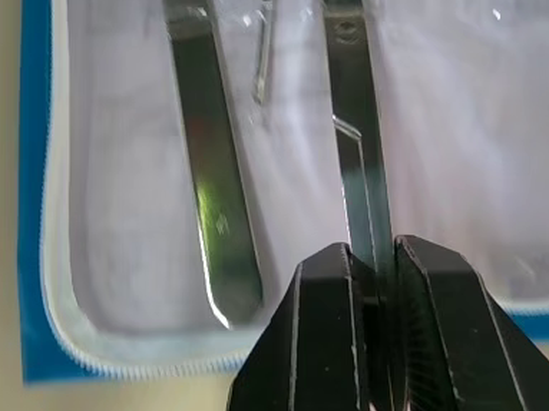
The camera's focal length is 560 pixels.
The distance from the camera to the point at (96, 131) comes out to 12.4 centimetres.
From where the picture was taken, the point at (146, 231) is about 12.4 centimetres away.
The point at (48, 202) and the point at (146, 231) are 2.2 centimetres apart.
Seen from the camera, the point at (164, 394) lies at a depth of 12.5 centimetres.
